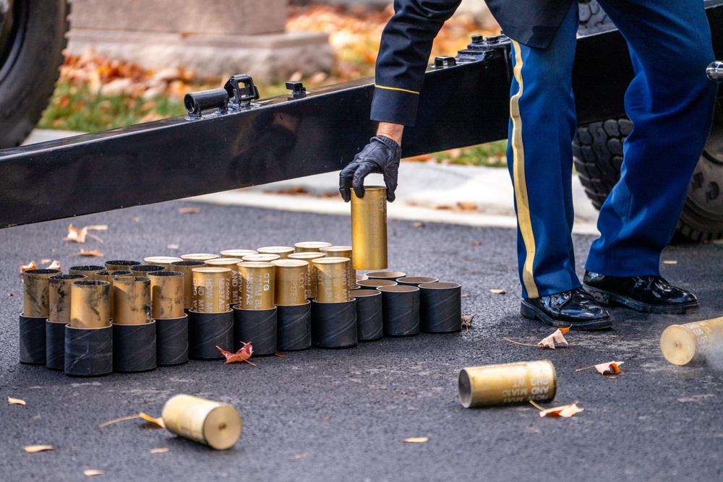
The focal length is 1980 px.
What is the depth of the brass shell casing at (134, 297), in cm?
523.0
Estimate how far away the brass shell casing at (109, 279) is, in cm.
548.8
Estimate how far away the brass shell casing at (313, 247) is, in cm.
637.9
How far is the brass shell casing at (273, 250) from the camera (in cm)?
623.8
